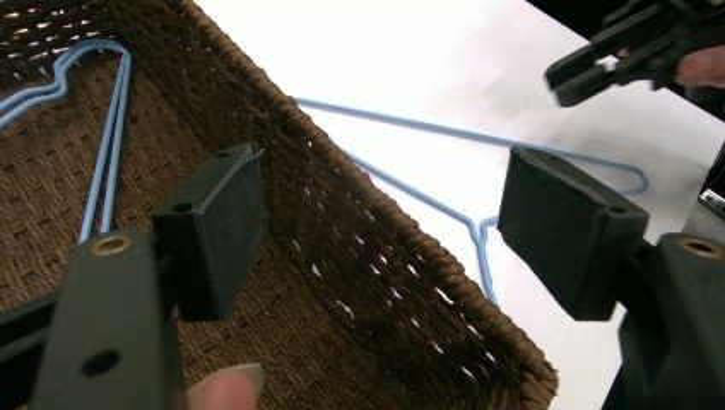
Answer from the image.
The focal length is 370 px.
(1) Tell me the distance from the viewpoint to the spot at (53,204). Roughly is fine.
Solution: 23 cm
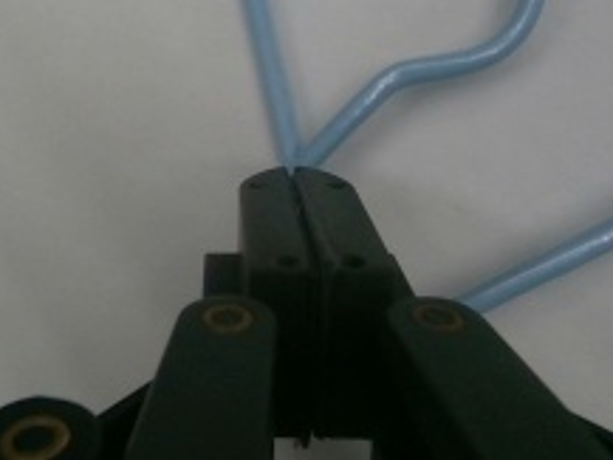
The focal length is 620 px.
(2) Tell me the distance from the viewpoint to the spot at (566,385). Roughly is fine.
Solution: 11 cm
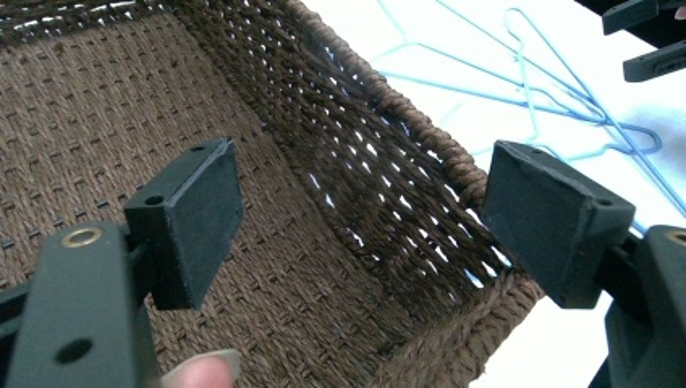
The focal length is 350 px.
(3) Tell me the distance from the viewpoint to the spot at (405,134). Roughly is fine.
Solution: 15 cm
